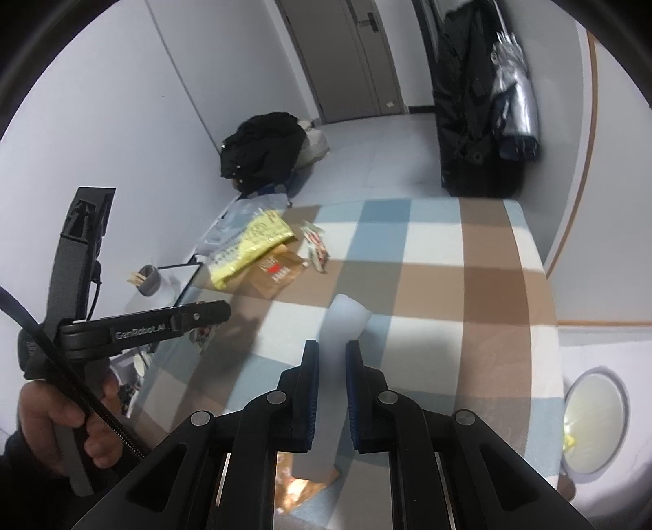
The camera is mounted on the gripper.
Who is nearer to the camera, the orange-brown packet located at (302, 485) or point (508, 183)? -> orange-brown packet located at (302, 485)
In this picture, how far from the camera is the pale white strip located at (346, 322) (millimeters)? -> 131
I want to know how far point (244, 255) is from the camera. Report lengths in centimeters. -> 29.3
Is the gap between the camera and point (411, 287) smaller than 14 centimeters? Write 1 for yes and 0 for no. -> 0
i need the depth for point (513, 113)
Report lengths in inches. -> 8.8
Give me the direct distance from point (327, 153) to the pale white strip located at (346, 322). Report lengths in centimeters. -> 166.9
